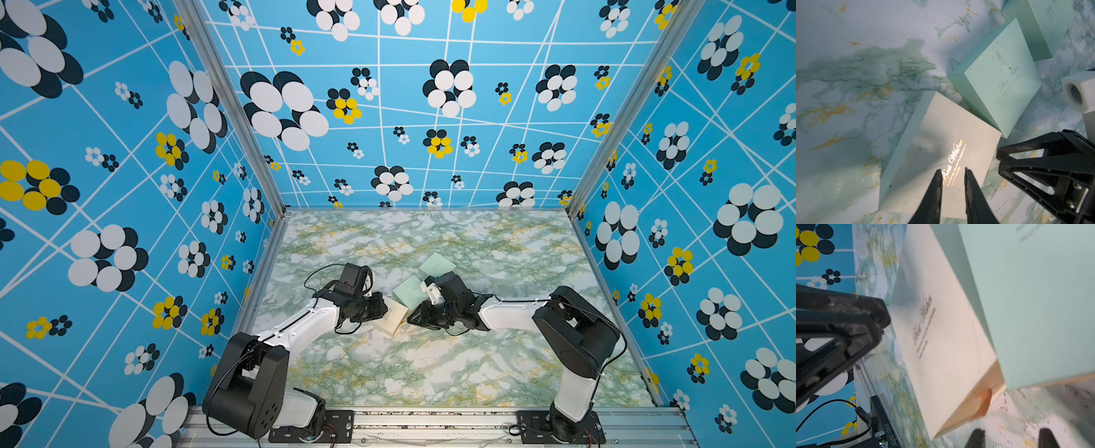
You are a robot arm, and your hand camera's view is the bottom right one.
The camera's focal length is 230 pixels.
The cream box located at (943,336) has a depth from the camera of 4.4 inches.
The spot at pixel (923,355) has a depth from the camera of 5.3 inches.
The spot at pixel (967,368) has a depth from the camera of 3.8 inches.
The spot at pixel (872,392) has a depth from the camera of 19.1 inches.
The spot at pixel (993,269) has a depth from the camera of 2.8 inches.
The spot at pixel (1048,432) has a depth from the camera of 3.3 inches.
